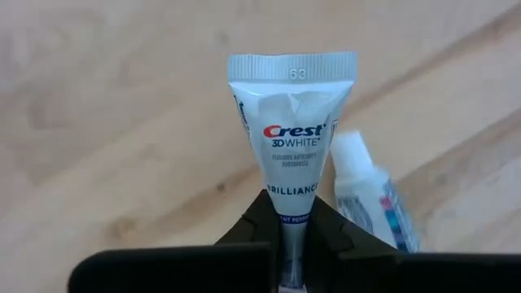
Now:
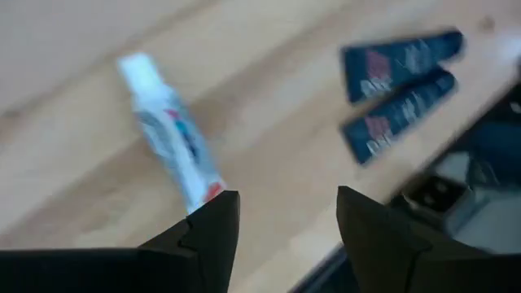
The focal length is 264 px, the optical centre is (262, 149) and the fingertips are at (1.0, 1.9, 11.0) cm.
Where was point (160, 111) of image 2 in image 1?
[371, 198]
